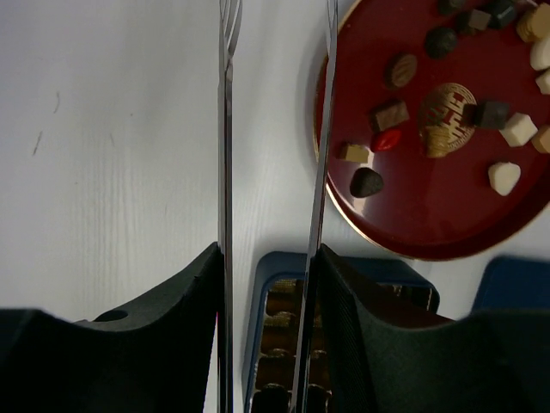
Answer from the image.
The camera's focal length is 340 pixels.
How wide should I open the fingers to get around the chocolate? 1.3 inches
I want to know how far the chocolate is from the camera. 13.3 inches
